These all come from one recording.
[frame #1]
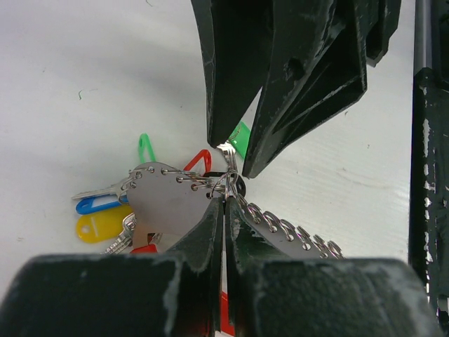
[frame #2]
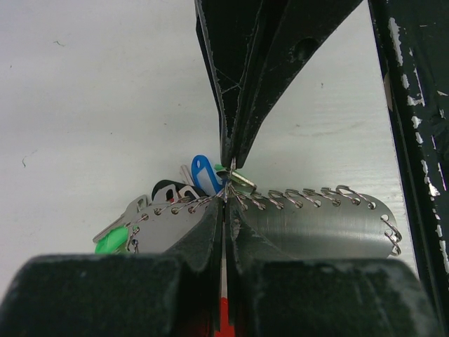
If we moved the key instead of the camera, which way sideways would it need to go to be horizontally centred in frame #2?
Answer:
Right
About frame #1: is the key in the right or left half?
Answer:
Left
